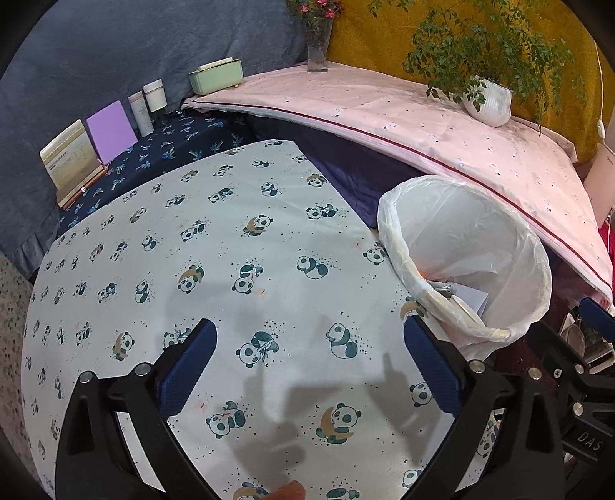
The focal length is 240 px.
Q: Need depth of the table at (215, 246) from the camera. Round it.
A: The depth is 26 cm.
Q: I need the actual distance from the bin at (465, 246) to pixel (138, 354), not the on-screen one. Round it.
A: Somewhere around 50 cm.
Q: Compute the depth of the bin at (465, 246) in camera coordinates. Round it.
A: The bin at (465, 246) sits about 35 cm away.
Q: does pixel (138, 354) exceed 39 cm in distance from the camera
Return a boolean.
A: false
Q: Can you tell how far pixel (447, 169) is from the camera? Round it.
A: Around 31 cm.
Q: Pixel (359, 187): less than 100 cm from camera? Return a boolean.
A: true
